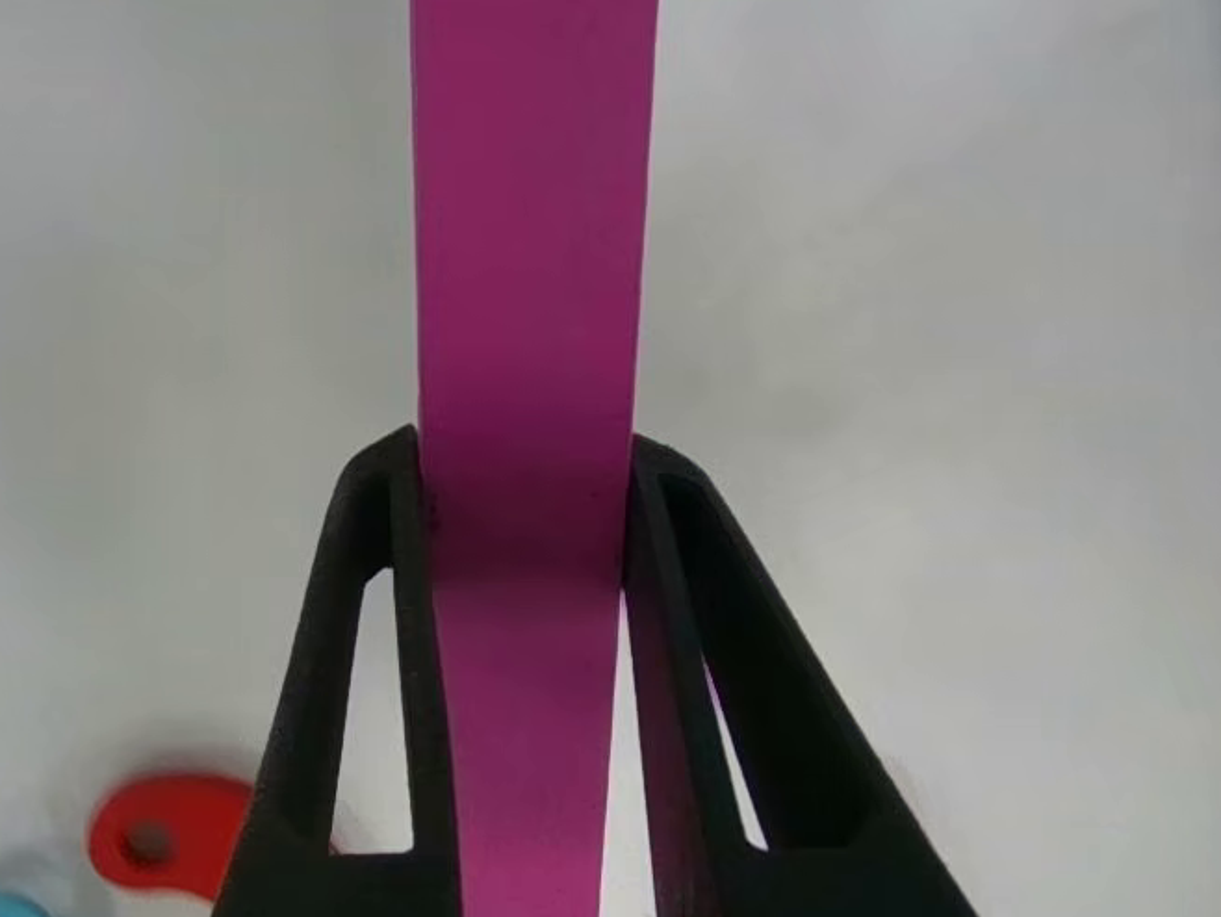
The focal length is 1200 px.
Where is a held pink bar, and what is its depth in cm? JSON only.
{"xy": [527, 327], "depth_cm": 11.3}
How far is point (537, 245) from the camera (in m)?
0.110
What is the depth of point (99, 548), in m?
0.203
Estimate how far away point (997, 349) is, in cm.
20.7
